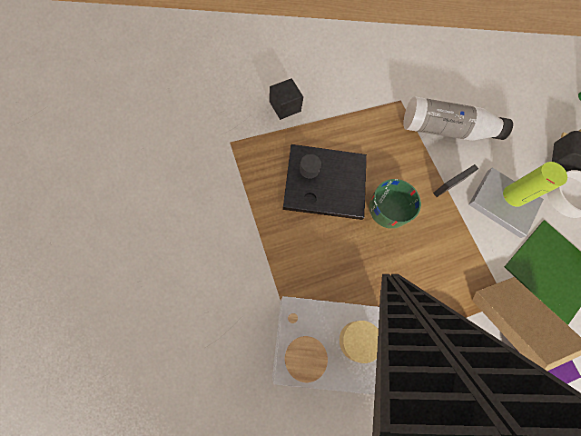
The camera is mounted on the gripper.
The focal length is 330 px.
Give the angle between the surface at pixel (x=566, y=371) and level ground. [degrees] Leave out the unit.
0

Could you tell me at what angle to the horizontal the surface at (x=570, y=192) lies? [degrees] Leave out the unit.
0

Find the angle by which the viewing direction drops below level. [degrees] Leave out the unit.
70

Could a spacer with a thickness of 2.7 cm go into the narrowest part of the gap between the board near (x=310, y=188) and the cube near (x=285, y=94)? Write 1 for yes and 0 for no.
1

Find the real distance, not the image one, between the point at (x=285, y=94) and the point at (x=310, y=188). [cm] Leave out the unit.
13.5

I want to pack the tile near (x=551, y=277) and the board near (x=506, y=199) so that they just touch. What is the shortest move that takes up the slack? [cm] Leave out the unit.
0.7

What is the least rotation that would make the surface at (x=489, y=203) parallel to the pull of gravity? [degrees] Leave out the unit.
90

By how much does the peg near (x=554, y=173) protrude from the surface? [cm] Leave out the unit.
6.7

